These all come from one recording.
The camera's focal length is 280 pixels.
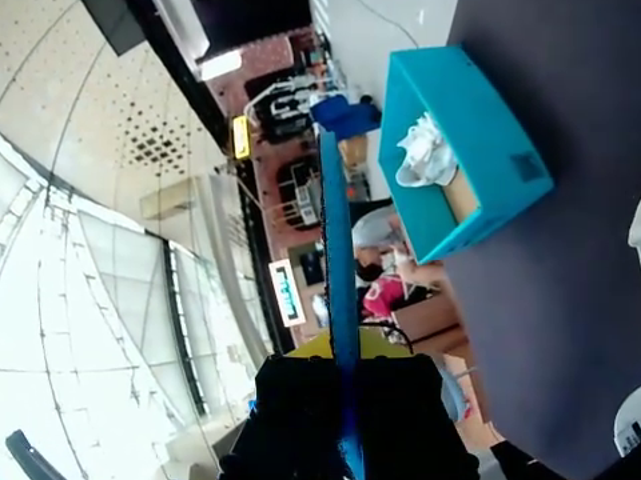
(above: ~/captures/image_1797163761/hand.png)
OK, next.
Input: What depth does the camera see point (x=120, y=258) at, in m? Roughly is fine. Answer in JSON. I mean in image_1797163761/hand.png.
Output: {"answer_m": 4.5}
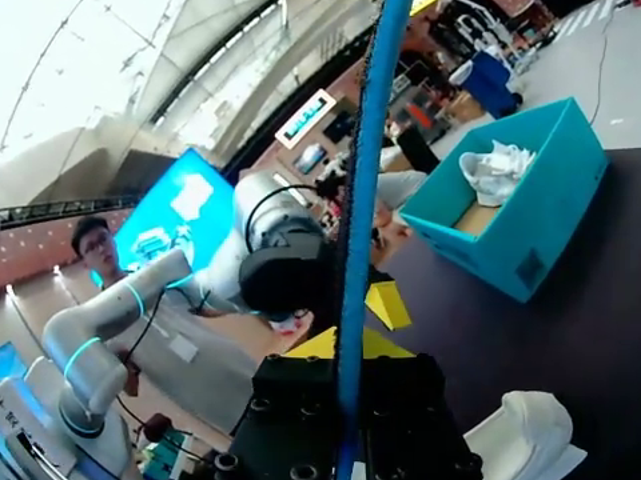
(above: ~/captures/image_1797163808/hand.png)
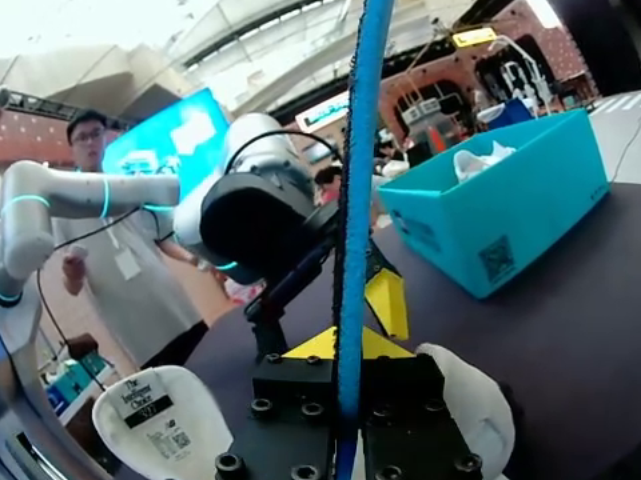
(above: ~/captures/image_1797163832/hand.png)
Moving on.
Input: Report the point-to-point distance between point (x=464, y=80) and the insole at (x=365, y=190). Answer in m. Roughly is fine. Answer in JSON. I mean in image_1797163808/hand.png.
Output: {"answer_m": 3.6}
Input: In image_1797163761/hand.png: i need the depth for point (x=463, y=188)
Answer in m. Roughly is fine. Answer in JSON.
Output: {"answer_m": 0.6}
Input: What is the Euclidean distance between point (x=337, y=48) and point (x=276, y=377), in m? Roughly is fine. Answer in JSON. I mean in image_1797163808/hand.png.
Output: {"answer_m": 7.8}
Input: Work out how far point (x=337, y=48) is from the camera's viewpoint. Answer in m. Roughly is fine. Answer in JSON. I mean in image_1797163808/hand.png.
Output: {"answer_m": 6.1}
